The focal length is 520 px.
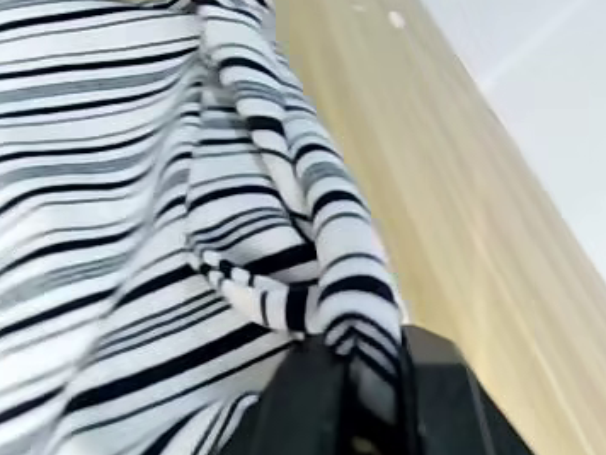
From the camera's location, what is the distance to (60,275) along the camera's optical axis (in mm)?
192

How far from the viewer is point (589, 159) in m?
0.591

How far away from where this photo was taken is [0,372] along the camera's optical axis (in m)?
0.172

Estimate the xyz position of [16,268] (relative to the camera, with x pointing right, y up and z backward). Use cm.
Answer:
(-10.4, -1.5, -19.3)

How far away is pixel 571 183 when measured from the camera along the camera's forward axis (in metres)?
0.605

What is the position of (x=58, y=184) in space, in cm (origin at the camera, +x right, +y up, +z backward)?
(-9.7, 1.6, -21.5)

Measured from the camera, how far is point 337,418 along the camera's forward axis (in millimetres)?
67

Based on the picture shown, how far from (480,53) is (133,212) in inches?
23.87

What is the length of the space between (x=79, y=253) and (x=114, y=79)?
0.088 metres

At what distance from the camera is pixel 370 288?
0.292ft

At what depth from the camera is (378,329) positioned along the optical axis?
83 mm

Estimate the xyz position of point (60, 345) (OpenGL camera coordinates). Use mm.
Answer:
(-83, -41, -178)

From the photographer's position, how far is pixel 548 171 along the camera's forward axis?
0.626 meters

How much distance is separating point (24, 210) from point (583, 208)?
580 millimetres

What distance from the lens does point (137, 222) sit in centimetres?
20.7
